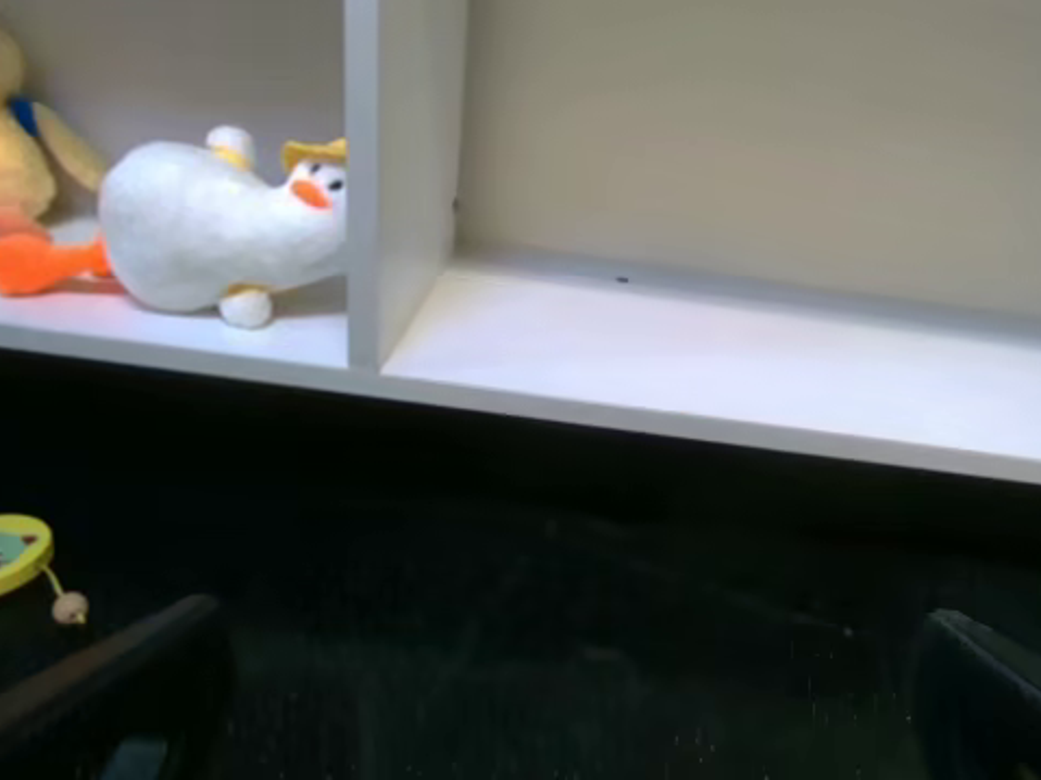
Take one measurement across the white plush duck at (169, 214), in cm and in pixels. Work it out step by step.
Physical size ≈ 7.3 cm
Edge pixels: (159, 306), (178, 144)
Size in the image = √((178 − 159)² + (306 − 144)²) = 163 px
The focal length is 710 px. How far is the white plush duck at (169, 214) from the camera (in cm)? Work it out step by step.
Depth = focal length × physical size / size in the image = 710 × 7.3 / 163 = 31.8 cm
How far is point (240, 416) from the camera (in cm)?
42.3
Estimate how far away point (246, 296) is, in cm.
32.2
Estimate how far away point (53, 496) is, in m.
0.343
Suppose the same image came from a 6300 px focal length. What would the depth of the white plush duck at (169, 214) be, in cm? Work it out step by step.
Depth = focal length × physical size / size in the image = 6300 × 7.3 / 163 = 282.1 cm
